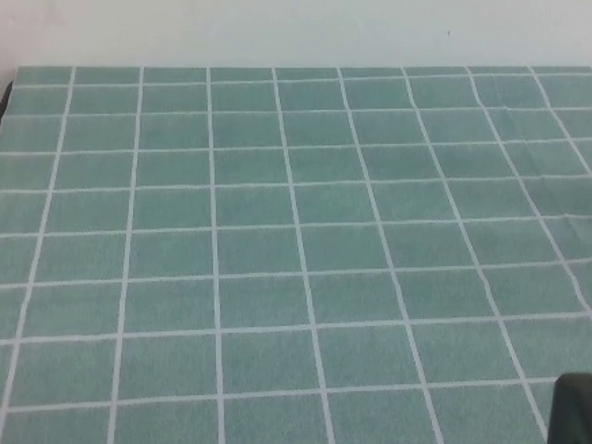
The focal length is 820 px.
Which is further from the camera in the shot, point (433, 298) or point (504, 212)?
point (504, 212)

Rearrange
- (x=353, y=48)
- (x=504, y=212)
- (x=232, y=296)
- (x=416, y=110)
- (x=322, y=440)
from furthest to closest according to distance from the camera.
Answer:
1. (x=353, y=48)
2. (x=416, y=110)
3. (x=504, y=212)
4. (x=232, y=296)
5. (x=322, y=440)

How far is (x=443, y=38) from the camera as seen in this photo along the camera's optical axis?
0.622 metres

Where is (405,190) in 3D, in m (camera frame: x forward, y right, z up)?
(0.508, 0.067, 0.019)

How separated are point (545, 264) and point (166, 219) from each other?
215 millimetres

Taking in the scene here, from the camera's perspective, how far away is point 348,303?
427mm

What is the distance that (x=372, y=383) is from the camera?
15.23 inches

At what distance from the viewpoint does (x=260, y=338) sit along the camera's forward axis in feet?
1.333

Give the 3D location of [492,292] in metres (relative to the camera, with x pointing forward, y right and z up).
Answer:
(0.439, 0.104, -0.038)

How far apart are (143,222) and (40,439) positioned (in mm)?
151

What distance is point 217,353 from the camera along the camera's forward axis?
15.64 inches

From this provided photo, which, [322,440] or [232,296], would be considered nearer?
[322,440]

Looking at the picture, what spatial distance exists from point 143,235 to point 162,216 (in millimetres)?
20

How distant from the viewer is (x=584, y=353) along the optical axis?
40.7 cm

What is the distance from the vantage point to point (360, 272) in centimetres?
44.7

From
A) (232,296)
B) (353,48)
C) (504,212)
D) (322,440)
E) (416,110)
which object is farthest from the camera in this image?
(353,48)

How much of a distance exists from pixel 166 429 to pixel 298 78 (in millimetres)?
322

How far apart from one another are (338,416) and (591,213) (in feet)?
0.728

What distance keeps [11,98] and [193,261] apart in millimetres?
214

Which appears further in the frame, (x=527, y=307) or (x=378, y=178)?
(x=378, y=178)

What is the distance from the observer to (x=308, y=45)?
0.616 meters

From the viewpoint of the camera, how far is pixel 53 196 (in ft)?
1.604

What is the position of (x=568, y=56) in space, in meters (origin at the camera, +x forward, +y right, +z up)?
(0.640, 0.210, 0.128)
